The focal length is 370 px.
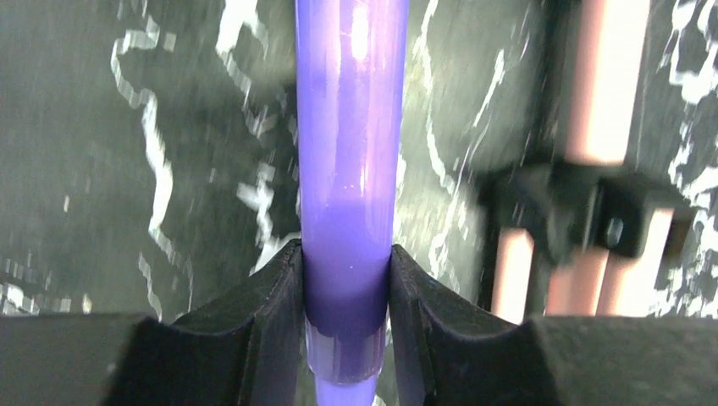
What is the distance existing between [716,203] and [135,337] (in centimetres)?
23.6

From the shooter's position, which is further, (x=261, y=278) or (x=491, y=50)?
(x=491, y=50)

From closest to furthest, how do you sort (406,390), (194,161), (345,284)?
(406,390) < (345,284) < (194,161)

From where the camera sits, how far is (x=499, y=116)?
0.149 metres

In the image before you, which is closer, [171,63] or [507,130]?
[171,63]

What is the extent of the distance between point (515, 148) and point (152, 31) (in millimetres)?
146

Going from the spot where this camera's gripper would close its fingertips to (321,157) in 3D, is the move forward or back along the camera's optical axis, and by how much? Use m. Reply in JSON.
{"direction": "back", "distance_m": 0.041}

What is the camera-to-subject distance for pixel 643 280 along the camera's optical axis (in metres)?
0.113

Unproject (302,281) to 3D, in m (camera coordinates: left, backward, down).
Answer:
(0.017, -0.125, 0.026)

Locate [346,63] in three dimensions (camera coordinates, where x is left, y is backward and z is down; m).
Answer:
(0.002, -0.098, -0.038)

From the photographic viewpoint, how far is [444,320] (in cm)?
7.1

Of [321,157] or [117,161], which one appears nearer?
[321,157]

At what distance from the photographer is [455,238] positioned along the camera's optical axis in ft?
0.525

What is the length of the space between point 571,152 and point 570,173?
0.011 m

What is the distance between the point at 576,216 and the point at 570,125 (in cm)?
3.5

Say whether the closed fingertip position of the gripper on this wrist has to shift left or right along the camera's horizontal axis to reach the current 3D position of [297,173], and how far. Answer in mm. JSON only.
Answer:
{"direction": "left", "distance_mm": 19}

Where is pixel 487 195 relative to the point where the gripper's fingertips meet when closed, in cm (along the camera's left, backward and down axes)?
(-6.0, -0.8, -2.2)

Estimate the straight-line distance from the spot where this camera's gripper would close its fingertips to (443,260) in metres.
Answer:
0.045

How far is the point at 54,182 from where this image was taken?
136 mm

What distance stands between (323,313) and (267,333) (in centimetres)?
5.2

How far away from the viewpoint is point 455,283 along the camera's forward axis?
0.166 meters

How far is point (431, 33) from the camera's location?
138 millimetres

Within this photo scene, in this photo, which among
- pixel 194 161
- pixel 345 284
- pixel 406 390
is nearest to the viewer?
pixel 406 390

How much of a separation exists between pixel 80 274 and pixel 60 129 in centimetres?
5.7

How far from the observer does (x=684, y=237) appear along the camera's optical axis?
10.8 centimetres

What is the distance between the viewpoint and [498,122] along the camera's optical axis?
14.9 centimetres

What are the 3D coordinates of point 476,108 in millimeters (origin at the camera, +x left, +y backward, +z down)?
(-50, -147, -39)
